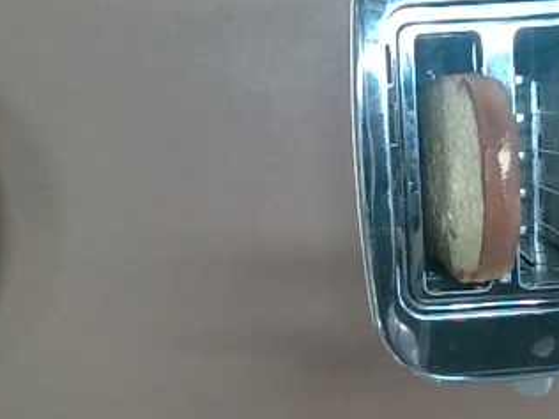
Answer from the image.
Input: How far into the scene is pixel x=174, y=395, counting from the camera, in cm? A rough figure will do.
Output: 59 cm
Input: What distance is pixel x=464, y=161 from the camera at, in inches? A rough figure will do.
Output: 13 in
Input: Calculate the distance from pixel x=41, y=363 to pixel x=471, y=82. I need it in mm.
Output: 446 mm
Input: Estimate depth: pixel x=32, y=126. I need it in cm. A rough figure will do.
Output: 58 cm
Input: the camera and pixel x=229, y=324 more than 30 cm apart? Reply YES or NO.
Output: YES
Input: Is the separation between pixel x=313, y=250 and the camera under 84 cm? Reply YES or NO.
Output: YES
